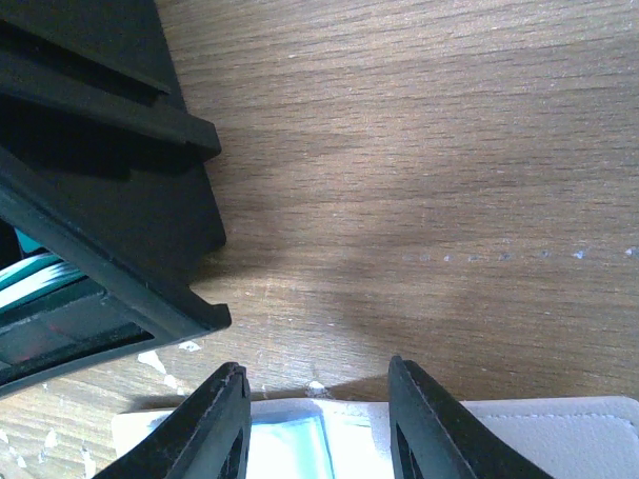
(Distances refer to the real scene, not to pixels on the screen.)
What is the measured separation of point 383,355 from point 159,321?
59 millimetres

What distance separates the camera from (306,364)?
0.122 meters

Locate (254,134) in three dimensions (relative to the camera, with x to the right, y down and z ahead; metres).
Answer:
(-0.020, -0.033, 0.128)

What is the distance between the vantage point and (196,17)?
0.137 m

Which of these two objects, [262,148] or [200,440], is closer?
[200,440]

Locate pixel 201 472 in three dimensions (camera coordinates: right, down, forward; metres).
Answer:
(-0.019, 0.037, 0.065)

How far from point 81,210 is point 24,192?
0.013 m

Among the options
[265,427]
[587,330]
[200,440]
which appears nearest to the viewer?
[200,440]

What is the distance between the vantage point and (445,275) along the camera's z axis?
10.5 centimetres

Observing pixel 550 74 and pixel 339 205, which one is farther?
pixel 339 205

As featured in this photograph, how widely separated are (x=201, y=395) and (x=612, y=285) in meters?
0.090

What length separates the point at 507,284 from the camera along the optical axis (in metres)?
0.099

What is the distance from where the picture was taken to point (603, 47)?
0.299 feet

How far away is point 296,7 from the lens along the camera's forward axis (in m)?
0.122

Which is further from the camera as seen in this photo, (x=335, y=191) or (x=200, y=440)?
(x=335, y=191)

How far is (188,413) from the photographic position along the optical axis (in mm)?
68

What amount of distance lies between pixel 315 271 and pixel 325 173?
1.12 inches

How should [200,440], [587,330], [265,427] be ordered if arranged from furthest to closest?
[265,427], [587,330], [200,440]

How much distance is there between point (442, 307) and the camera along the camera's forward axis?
0.106 metres

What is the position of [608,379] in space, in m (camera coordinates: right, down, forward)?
(0.065, 0.031, 0.091)

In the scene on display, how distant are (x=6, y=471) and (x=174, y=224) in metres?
0.168

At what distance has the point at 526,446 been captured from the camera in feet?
0.321
